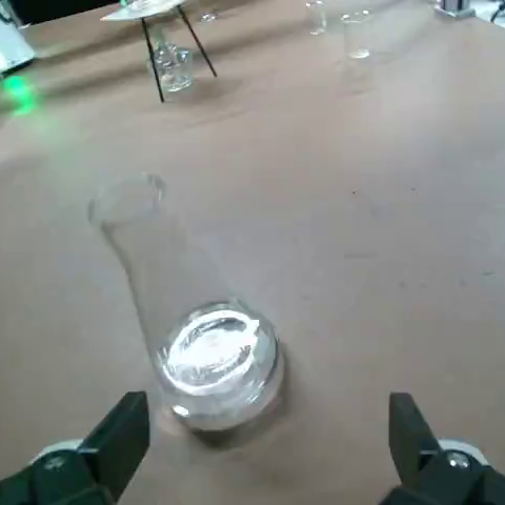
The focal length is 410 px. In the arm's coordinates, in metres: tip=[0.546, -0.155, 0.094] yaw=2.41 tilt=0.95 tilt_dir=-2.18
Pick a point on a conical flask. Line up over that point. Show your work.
Conical flask: at (194, 317)
Going straight down, the gripper lands at: (310, 482)
Gap right in the image: about -0.074 m
Gap up in the image: about 0.100 m
Image right, in the arm's axes = (cos(yaw), sin(yaw)) = (cos(2.41), sin(2.41)) = (-0.744, 0.668)
Image up, in the arm's axes = (-sin(yaw), cos(yaw)) = (-0.668, -0.744)
Move = gap right * image right + gap up * image up = -0.074 * (-0.744, 0.668) + 0.100 * (-0.668, -0.744) = (-0.012, -0.124) m
Goal = tip + move = (0.546, -0.155) + (-0.012, -0.124) = (0.534, -0.279) m
Length of the move = sqrt((-0.012)^2 + (-0.124)^2) = 0.125 m
Lined up already (within 0.02 m)? 0.125 >= 0.02, so no
